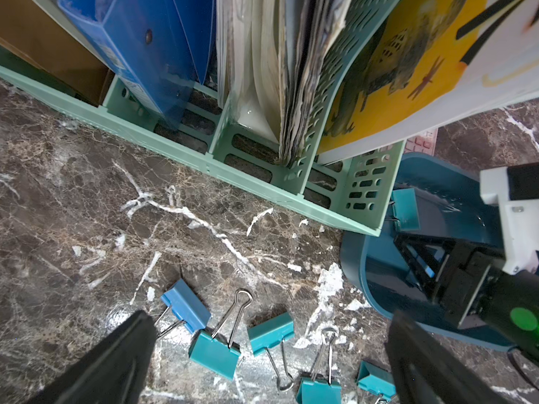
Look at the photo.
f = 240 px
Vertically, in the gripper's view, how far is the teal clip at pixel (217, 356) from the jaws' center line?
A. 17.8 centimetres down
B. 17.8 centimetres up
Answer: A
How far from the tips of my gripper is the blue clip at pixel (180, 300)?
A. 18.3 centimetres
B. 39.9 centimetres
Answer: A
6 centimetres forward along the gripper axis — would that still leave it short of the teal clip at pixel (217, 356)?
A. No
B. Yes
Answer: B
Sideways, where's the teal clip at pixel (217, 356) compared to the fingertips?
A. 5.4 centimetres to the right
B. 5.4 centimetres to the left
Answer: B
